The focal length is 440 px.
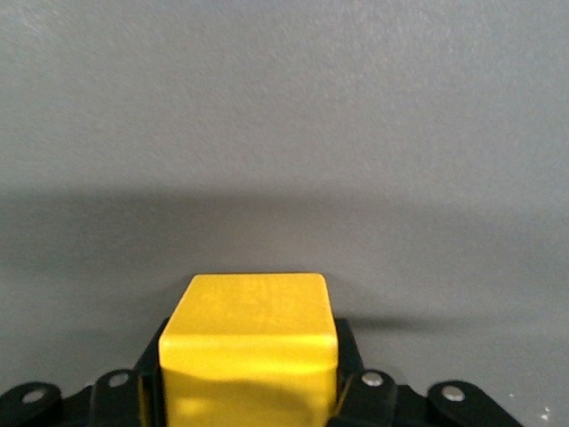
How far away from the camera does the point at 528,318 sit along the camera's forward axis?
17.7 centimetres

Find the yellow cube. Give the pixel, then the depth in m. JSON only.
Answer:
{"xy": [248, 366], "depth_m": 0.125}

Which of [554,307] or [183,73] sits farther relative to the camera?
[554,307]

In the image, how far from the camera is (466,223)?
16.8cm

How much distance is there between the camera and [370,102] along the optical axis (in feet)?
0.516

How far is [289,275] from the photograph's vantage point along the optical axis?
0.166m

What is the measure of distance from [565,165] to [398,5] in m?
0.086

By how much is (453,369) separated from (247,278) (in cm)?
9.3

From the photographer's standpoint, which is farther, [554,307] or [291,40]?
[554,307]

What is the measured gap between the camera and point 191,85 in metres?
0.155

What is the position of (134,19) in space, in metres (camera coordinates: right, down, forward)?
(-0.053, -0.068, 0.149)

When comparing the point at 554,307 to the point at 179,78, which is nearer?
the point at 179,78

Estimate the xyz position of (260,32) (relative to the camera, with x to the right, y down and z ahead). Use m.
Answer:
(-0.008, -0.064, 0.151)

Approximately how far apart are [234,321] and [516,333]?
118 mm

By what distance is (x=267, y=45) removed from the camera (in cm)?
15.2

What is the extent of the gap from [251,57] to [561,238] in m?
0.136

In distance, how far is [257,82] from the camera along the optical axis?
155 millimetres

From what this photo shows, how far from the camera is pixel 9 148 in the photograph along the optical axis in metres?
0.158
